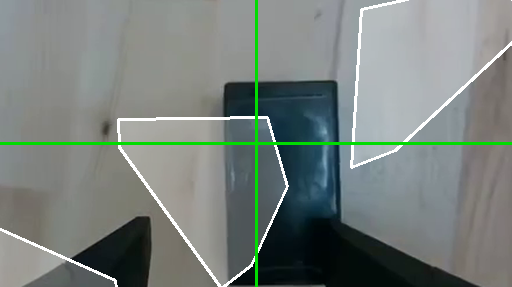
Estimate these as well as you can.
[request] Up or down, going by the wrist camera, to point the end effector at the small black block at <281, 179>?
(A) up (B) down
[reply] (A)
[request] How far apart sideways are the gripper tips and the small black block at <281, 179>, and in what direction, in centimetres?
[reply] Right: 1.1 cm.
